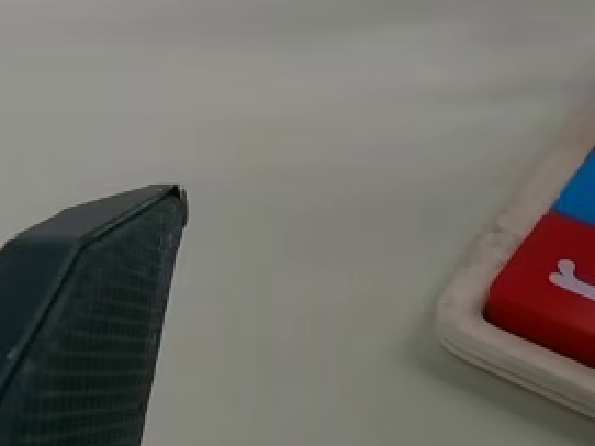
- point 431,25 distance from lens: 27 cm
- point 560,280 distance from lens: 16 cm
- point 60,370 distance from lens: 7 cm
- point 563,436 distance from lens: 15 cm
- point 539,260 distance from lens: 17 cm
